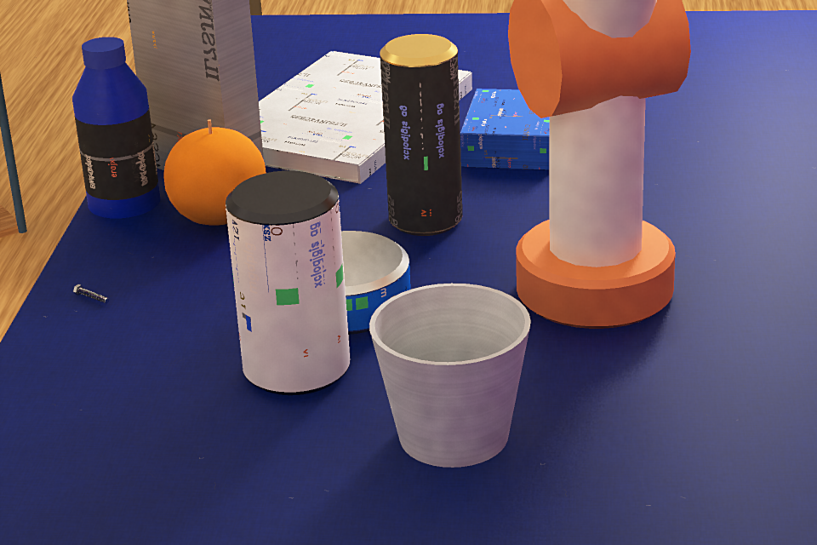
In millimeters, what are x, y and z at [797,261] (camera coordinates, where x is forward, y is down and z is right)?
(1136, -8, 262)

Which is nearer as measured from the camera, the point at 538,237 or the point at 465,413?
the point at 465,413

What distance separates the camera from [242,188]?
0.989 metres

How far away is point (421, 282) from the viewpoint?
113.2 centimetres

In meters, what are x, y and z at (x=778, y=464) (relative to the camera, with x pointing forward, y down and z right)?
(0.932, 0.106, 0.205)

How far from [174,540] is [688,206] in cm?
49.4

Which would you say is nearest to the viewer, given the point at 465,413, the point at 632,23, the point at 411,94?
the point at 465,413

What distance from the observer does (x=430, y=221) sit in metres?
1.181

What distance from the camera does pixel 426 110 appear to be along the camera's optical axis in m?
1.141

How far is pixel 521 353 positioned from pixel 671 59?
0.698ft

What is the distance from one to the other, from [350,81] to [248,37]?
19.1cm

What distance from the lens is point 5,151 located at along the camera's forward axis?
8.882 ft

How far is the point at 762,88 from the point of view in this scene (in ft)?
4.590

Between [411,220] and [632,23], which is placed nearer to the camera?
[632,23]

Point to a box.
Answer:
[504, 133]

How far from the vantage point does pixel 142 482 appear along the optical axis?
3.095 ft

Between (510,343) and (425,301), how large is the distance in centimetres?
5.5

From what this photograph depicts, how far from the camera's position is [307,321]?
98.9 centimetres
